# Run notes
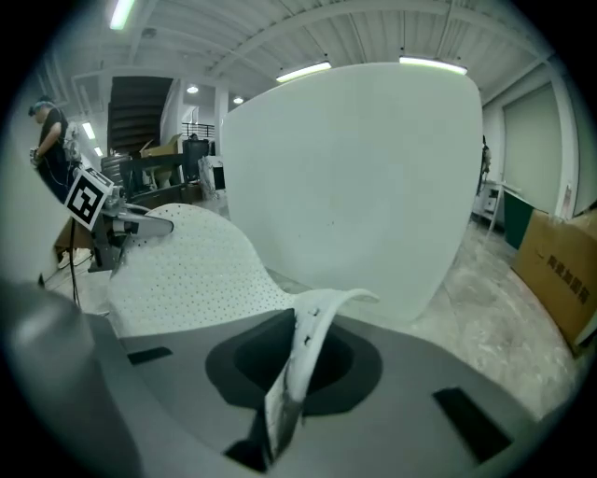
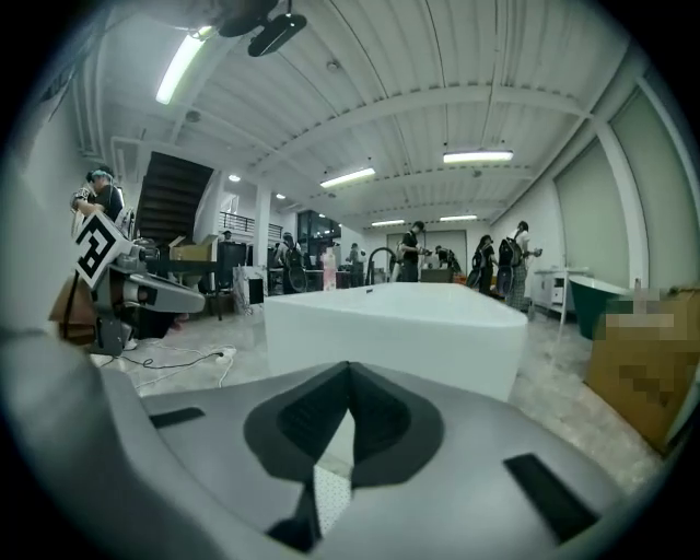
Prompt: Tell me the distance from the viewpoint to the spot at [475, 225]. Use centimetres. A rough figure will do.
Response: 493 cm

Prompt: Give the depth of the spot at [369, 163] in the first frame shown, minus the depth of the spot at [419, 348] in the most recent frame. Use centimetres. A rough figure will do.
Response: -7 cm

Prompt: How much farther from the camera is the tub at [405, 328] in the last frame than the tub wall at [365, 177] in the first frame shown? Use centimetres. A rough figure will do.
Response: 7 cm

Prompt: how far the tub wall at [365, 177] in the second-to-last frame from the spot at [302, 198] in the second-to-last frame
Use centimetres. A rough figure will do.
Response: 15 cm

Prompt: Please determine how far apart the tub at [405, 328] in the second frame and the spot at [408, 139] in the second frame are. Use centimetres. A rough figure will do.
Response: 324 cm

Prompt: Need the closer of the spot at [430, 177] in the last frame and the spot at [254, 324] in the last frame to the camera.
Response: the spot at [254, 324] in the last frame

